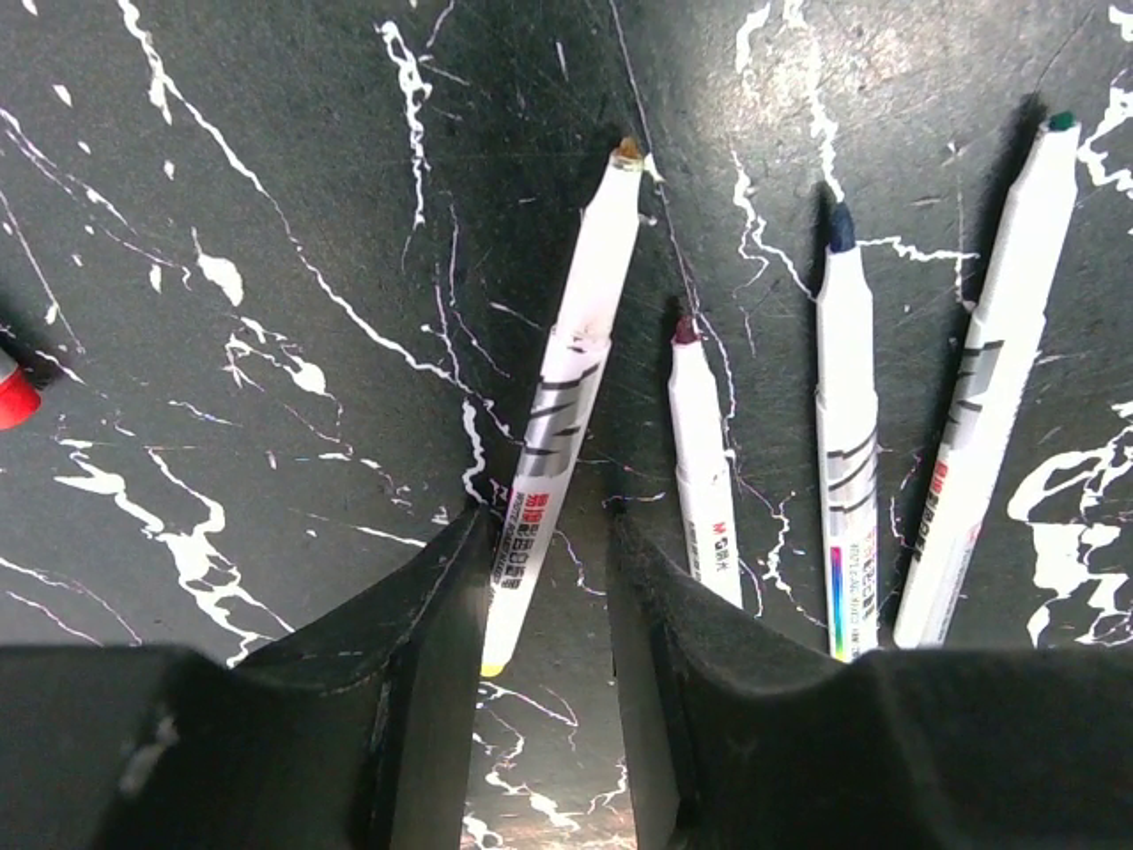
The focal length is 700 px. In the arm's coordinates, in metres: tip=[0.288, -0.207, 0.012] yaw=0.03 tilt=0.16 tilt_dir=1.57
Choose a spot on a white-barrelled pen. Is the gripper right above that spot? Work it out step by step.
White-barrelled pen: at (694, 402)
Going straight down, the gripper lands at: (545, 517)
Offset right in the picture ~ 0.026 m
Offset up in the picture ~ 0.036 m
Picture right, in the arm's axes = (cos(yaw), sin(yaw)) = (cos(0.03), sin(0.03)) = (1.000, 0.030)
Picture up, in the arm's axes = (-sin(yaw), cos(yaw)) = (-0.030, 1.000)
Move = offset right * picture right + offset up * picture up = 0.026 * (1.000, 0.030) + 0.036 * (-0.030, 1.000) = (0.025, 0.037) m
Goal = tip + move = (0.288, -0.207) + (0.025, 0.037) = (0.313, -0.170) m
Length of the move = sqrt(0.025**2 + 0.037**2) = 0.045 m
Lined up (within 0.02 m)? 0.045 >= 0.02, so no
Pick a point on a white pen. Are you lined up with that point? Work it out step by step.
White pen: at (1001, 346)
Going straight down, the gripper lands at: (545, 517)
Offset right in the picture ~ 0.073 m
Offset up in the picture ~ 0.051 m
Picture right, in the arm's axes = (cos(yaw), sin(yaw)) = (cos(0.03), sin(0.03)) = (1.000, 0.030)
Picture up, in the arm's axes = (-sin(yaw), cos(yaw)) = (-0.030, 1.000)
Move = offset right * picture right + offset up * picture up = 0.073 * (1.000, 0.030) + 0.051 * (-0.030, 1.000) = (0.071, 0.053) m
Goal = tip + move = (0.288, -0.207) + (0.071, 0.053) = (0.359, -0.154) m
Length of the move = sqrt(0.071**2 + 0.053**2) = 0.089 m
Lined up (within 0.02 m)? 0.089 >= 0.02, so no
